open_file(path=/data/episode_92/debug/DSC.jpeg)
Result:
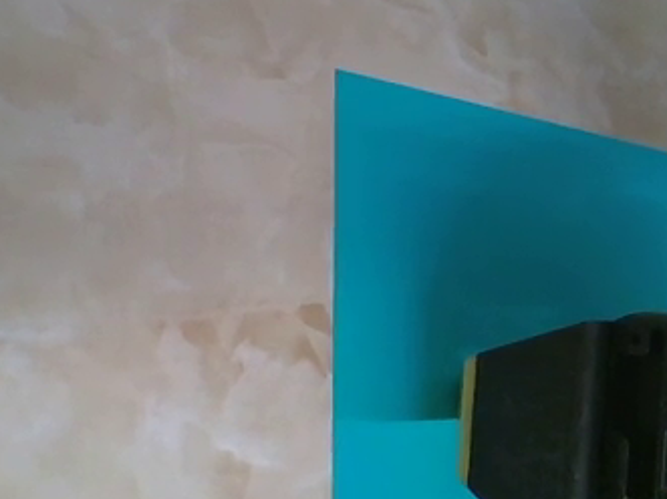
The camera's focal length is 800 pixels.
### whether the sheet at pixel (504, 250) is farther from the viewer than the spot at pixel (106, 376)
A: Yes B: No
A

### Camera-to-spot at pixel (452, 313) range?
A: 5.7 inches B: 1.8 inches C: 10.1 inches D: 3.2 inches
C

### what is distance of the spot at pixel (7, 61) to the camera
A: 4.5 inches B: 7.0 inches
B

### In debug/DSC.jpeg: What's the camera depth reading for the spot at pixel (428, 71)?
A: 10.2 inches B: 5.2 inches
A

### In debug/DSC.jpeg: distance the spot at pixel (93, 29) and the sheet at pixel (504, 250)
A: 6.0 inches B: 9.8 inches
A

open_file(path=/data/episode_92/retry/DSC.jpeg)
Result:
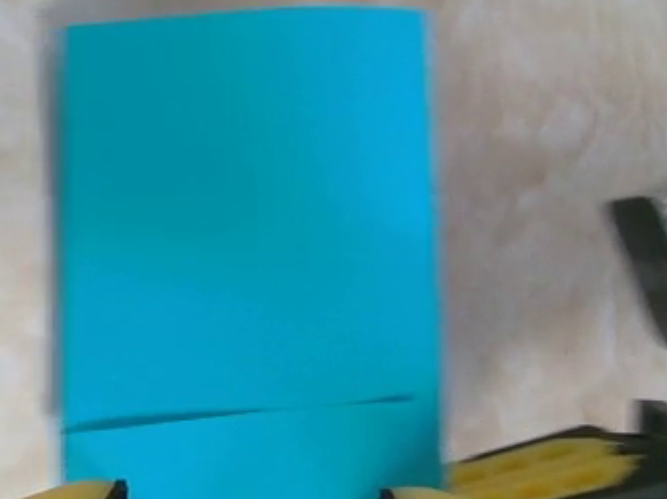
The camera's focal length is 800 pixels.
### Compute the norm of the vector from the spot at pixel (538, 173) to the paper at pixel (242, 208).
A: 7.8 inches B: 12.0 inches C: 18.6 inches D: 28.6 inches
A

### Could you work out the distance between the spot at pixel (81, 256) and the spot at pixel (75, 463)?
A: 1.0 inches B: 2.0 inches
B

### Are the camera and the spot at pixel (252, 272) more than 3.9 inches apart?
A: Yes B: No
A

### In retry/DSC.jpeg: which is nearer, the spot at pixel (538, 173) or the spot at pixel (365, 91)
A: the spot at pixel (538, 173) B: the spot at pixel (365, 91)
B

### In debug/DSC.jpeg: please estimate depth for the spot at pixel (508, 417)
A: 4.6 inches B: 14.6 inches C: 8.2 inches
C

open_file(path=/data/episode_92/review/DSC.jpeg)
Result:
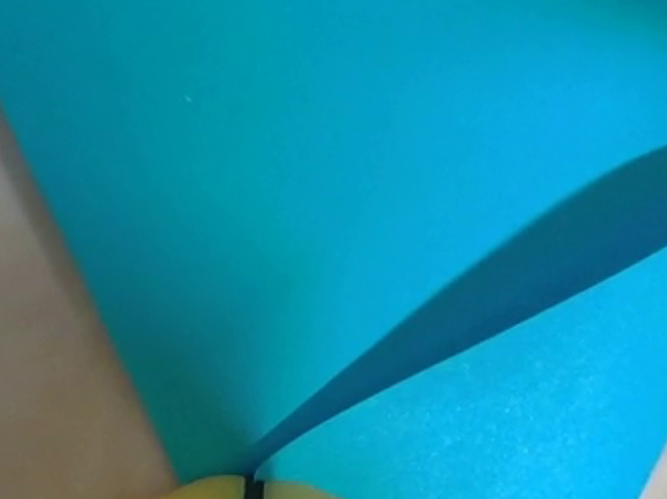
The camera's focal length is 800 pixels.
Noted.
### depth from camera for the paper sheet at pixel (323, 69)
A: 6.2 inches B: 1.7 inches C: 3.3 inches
C

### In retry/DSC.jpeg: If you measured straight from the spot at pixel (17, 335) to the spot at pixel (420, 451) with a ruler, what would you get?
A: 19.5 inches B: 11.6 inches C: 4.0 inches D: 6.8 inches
C

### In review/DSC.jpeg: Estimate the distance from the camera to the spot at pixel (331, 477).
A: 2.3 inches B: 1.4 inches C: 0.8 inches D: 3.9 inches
D

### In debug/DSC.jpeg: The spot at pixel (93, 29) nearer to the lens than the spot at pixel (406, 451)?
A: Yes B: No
A

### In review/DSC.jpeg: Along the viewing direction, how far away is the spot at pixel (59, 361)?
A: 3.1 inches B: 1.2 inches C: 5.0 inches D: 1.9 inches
A

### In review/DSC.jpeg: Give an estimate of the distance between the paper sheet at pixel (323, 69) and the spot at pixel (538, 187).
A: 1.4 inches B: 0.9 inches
A

